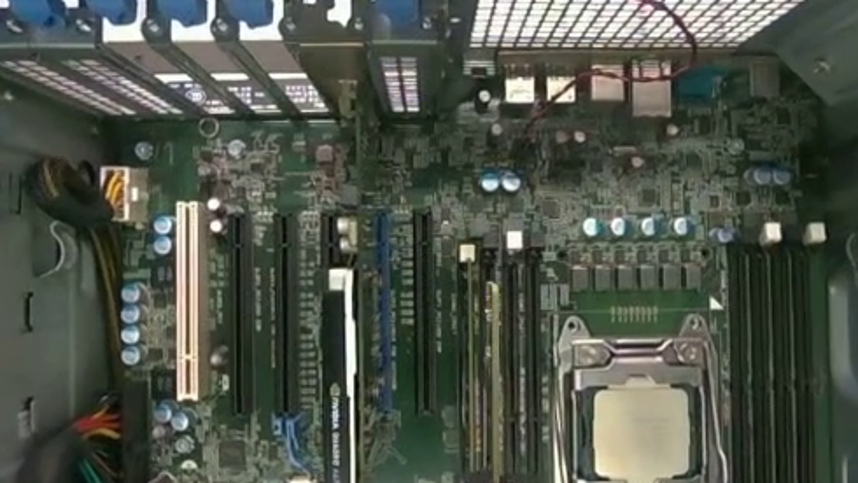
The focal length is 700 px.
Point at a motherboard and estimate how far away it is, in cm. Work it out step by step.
Pixel: (557, 287)
Opposite edges: (125, 350), (824, 328)
Size in pixels = √((824 − 125)² + (350 − 328)²) = 699 px
True size ≈ 31.5 cm
Distance = focal length × true size ÷ size in pixels = 700 × 31.5 ÷ 699 = 31.5 cm
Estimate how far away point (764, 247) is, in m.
0.313
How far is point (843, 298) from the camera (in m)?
0.316
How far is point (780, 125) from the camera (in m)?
0.323
